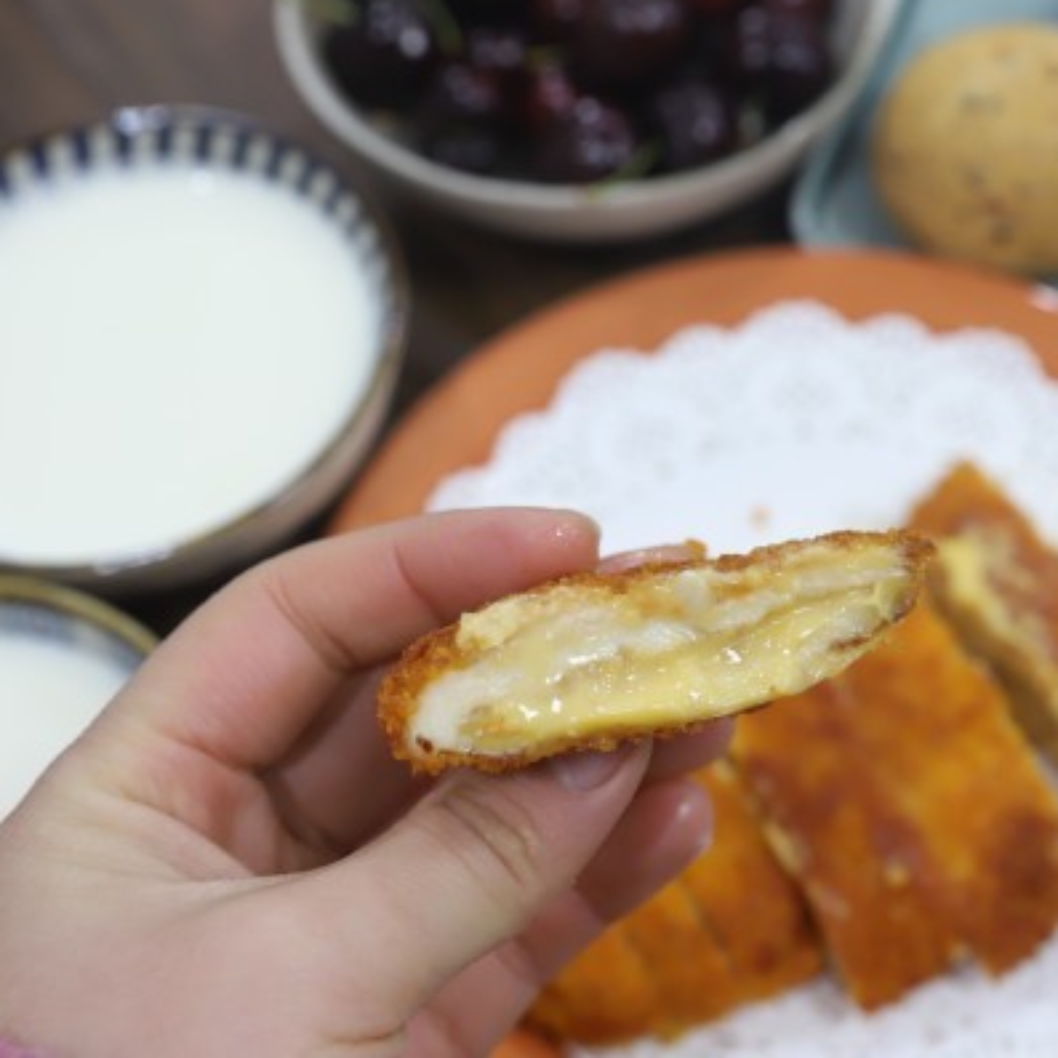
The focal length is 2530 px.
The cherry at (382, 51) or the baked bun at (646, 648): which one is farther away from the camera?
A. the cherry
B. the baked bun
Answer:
A
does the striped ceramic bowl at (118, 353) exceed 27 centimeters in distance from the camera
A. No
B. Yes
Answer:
B
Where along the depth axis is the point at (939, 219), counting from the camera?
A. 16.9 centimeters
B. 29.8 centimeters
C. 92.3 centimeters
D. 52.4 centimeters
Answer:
D
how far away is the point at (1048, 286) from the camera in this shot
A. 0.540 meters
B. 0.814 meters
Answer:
A
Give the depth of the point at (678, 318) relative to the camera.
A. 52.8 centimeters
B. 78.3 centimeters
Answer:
A
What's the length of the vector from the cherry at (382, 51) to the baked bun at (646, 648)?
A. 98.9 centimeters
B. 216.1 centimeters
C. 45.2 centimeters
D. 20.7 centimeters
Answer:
D
